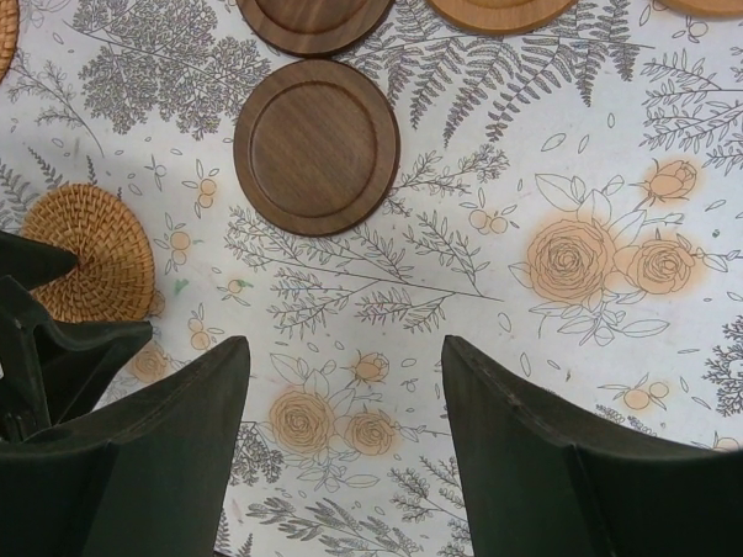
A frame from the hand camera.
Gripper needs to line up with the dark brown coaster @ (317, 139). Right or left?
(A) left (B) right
(A) left
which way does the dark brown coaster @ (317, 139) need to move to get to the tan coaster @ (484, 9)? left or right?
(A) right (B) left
(A) right
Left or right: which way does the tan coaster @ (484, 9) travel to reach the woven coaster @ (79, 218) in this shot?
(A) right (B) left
(B) left
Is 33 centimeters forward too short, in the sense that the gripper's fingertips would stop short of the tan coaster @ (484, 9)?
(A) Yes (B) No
(B) No
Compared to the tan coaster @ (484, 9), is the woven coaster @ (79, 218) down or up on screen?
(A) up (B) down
(B) down
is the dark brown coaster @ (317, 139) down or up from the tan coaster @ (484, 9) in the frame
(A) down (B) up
(A) down
